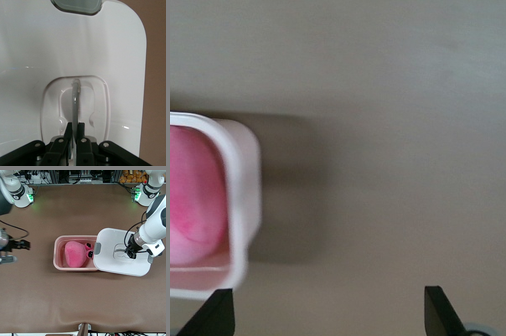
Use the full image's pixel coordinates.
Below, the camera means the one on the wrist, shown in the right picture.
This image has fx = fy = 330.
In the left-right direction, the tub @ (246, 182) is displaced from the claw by 4.6 inches to the left.
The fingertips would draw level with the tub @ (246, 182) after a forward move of 9.6 inches.
